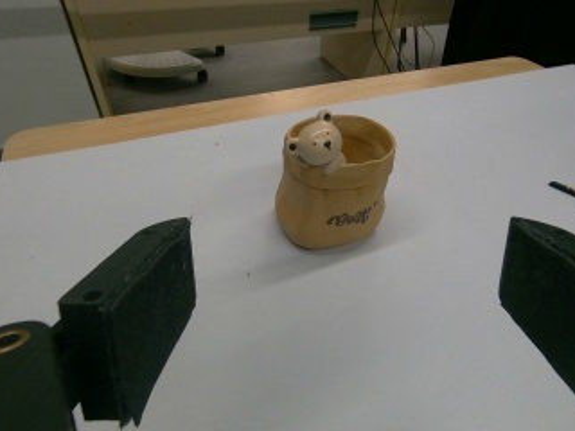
From the look of it, point (374, 406) is 21.3 cm from the camera.
Between point (60, 112) and point (311, 383), the more distant from the lens is point (60, 112).
When point (336, 117) and point (369, 31) are compared by camera distance, the farther is point (369, 31).
From the lens, point (313, 114) is about 45.4 cm away.
From where the picture was taken, point (475, 149) is about 40.7 cm away.
The actual distance between point (313, 114) and point (374, 406) is close to 33.0 cm.
